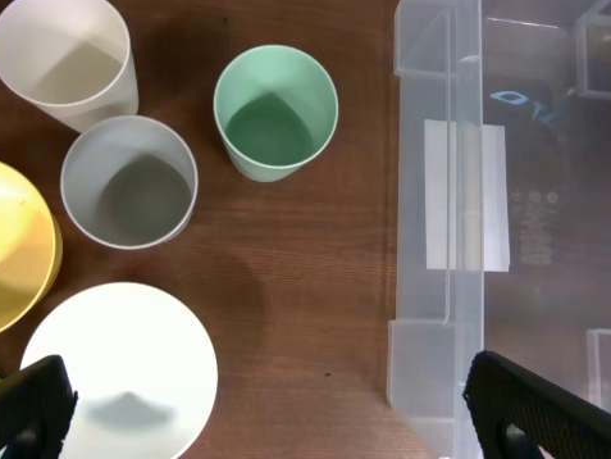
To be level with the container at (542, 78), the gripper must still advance 32 cm.
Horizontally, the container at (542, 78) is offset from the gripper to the right.
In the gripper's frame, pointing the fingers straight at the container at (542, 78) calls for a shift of 24 cm right and 3 cm up.
